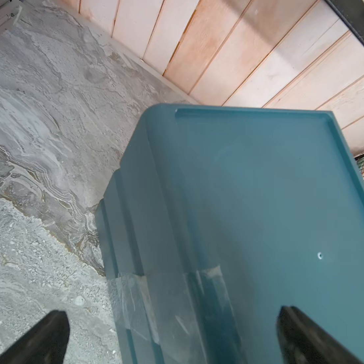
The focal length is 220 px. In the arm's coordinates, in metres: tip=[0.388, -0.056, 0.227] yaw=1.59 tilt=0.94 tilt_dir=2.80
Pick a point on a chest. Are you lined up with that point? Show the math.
Chest: at (256, 211)
Where the gripper would land, going straight down: (97, 298)
Offset right in the image ≈ 0.047 m
Offset up in the image ≈ 0.047 m
Image right, in the arm's axes = (cos(yaw), sin(yaw)) = (cos(1.59), sin(1.59)) = (-0.019, 1.000)
Image up, in the arm's axes = (-sin(yaw), cos(yaw)) = (-1.000, -0.019)
Move = offset right · image right + offset up · image up = 0.047 · (-0.019, 1.000) + 0.047 · (-1.000, -0.019) = (-0.048, 0.046) m
Target = tip + move = (0.388, -0.056) + (-0.048, 0.046) = (0.340, -0.010) m
Length of the move = √((-0.048)² + 0.046²) = 0.066 m
Lined up (within 0.02 m)? 0.066 ≥ 0.02, so no
